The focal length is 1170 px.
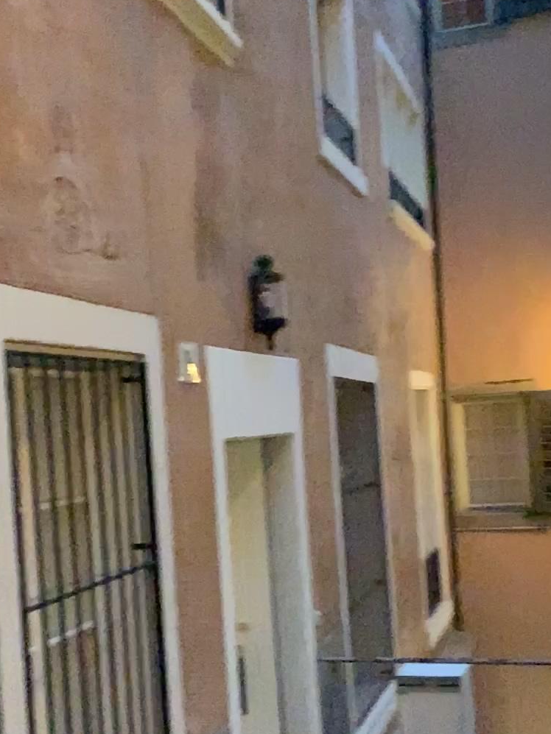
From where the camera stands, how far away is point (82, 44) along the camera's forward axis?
3663 millimetres

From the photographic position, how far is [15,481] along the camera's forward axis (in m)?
3.10

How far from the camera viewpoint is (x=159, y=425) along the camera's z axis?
4.09m

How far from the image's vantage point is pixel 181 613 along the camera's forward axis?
4.20 meters

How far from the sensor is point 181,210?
4.48 meters

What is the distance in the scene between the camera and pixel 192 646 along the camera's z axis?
426 centimetres

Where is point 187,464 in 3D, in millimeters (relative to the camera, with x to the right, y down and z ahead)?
(-328, 363, 4340)

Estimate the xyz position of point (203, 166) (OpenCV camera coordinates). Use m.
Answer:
(-0.29, -0.81, 4.79)

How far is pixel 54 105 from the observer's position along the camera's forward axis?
11.3 feet

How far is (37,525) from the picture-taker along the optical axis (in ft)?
11.1

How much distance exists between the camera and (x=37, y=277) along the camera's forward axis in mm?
3247
